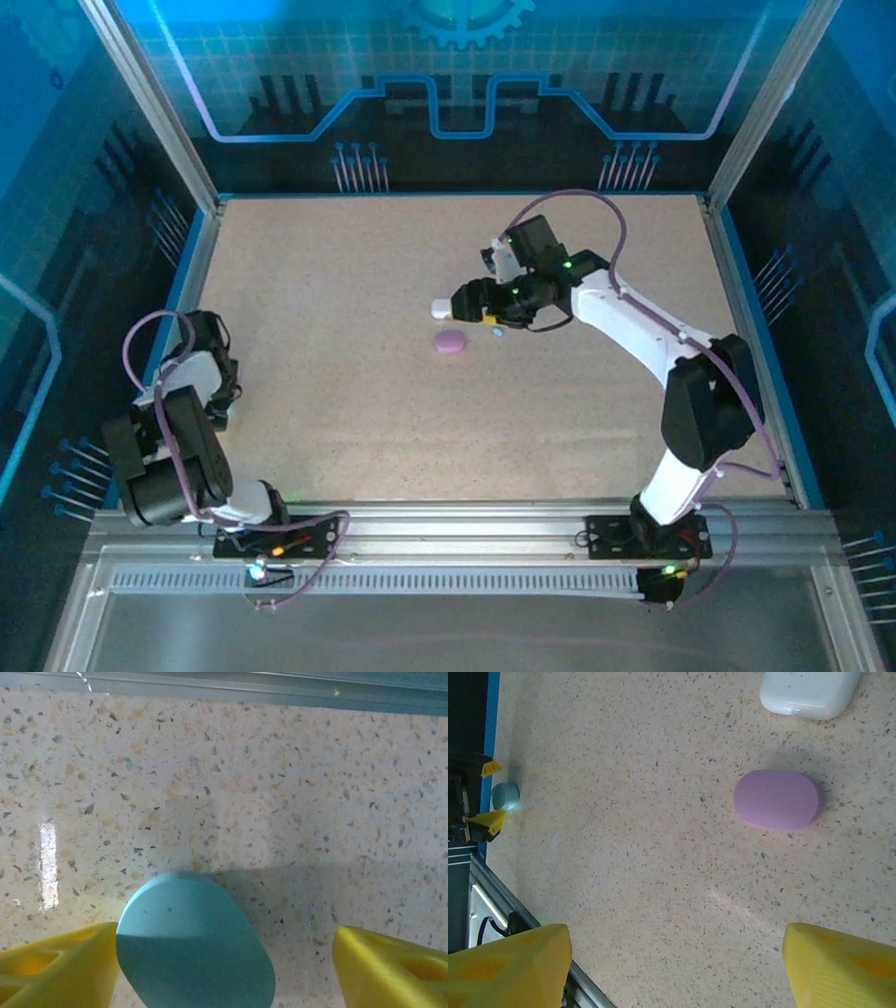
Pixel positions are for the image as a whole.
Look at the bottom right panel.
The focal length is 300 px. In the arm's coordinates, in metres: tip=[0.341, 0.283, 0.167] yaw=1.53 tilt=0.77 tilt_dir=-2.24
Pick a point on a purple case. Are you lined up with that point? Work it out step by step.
Purple case: at (777, 799)
Going straight down, the gripper lands at: (808, 868)
Error right in the picture: about -0.013 m
Error up in the picture: about 0.050 m
Picture right, in the arm's axes = (cos(yaw), sin(yaw)) = (cos(1.53), sin(1.53)) = (0.041, 0.999)
Picture up, in the arm's axes = (-sin(yaw), cos(yaw)) = (-0.999, 0.041)
Move = error right * picture right + error up * picture up = -0.013 * (0.041, 0.999) + 0.050 * (-0.999, 0.041) = (-0.050, -0.011) m
Target = tip + move = (0.341, 0.283) + (-0.050, -0.011) = (0.291, 0.272) m
Length of the move = sqrt((-0.050)^2 + (-0.011)^2) = 0.051 m
Lined up (within 0.02 m)? 0.051 >= 0.02, so no
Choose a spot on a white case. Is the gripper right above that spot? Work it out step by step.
White case: at (812, 679)
Going straight down, the gripper lands at: (808, 868)
Error right in the picture: about 0.009 m
Error up in the picture: about 0.122 m
Picture right, in the arm's axes = (cos(yaw), sin(yaw)) = (cos(1.53), sin(1.53)) = (0.041, 0.999)
Picture up, in the arm's axes = (-sin(yaw), cos(yaw)) = (-0.999, 0.041)
Move = error right * picture right + error up * picture up = 0.009 * (0.041, 0.999) + 0.122 * (-0.999, 0.041) = (-0.122, 0.014) m
Target = tip + move = (0.341, 0.283) + (-0.122, 0.014) = (0.219, 0.297) m
Length of the move = sqrt((-0.122)^2 + 0.014^2) = 0.123 m
Lined up (within 0.02 m)? 0.123 >= 0.02, so no
